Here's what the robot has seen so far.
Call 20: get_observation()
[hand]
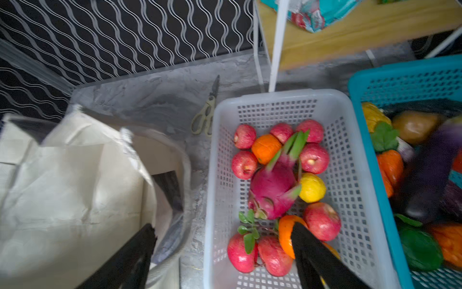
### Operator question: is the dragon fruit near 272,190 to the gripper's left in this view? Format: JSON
{"estimate": false}

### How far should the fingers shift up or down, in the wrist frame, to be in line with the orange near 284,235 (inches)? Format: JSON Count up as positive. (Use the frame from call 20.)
{"up_in": -6.4}

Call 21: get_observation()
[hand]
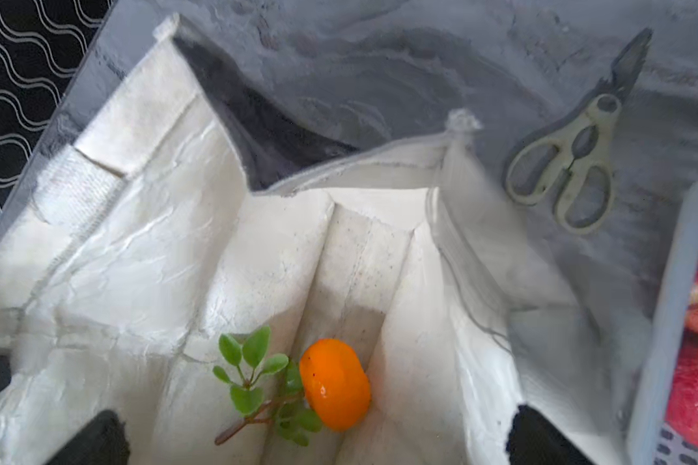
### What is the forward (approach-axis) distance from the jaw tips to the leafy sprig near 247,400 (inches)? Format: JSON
{"estimate_in": 6.7}

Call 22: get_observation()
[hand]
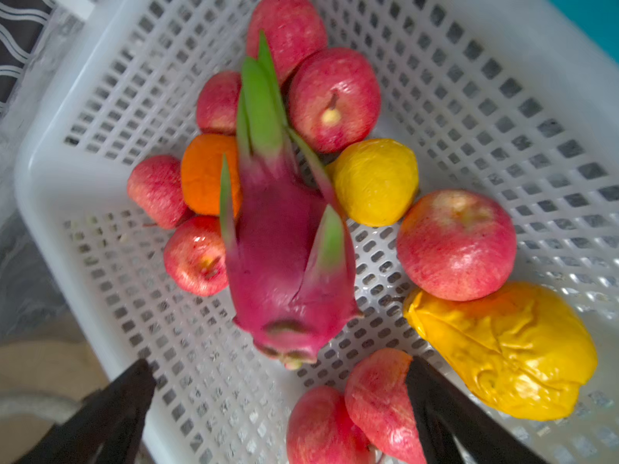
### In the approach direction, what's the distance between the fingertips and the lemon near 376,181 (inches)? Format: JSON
{"estimate_in": 3.3}

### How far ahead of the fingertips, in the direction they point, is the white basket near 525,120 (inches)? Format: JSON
{"estimate_in": 2.0}

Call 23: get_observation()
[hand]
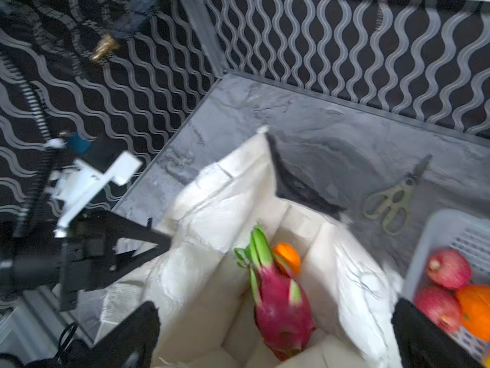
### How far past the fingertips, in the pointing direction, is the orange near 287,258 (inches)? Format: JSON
{"estimate_in": 10.2}

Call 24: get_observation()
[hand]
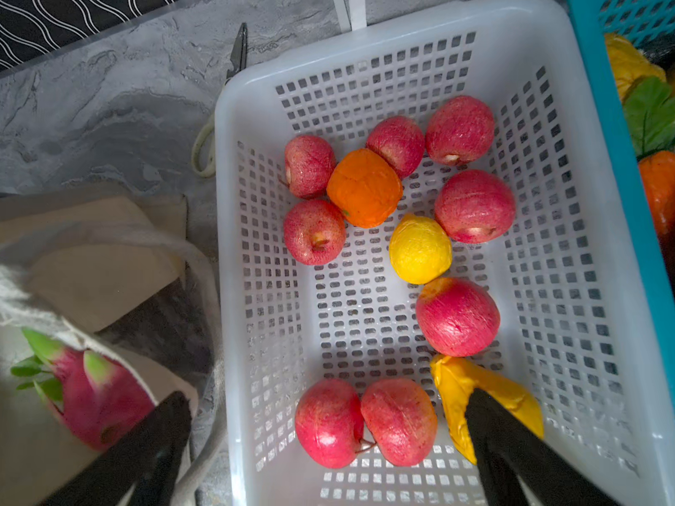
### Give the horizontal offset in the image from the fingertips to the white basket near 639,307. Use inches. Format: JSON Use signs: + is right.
{"right_in": 6.9}

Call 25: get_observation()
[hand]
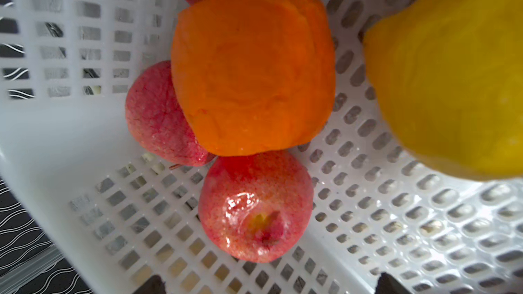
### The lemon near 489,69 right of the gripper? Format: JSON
{"estimate": true}

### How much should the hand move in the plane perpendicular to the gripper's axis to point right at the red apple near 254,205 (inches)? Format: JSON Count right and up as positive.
{"right_in": -0.3, "up_in": 0.8}

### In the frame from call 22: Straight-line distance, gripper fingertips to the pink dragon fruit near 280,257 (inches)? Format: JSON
{"estimate_in": 2.2}

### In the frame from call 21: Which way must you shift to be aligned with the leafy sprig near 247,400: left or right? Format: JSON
{"estimate": "left"}

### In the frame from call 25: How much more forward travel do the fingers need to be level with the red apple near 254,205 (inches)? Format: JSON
{"estimate_in": 0.9}

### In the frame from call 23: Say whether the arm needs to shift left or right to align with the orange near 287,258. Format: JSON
{"estimate": "right"}

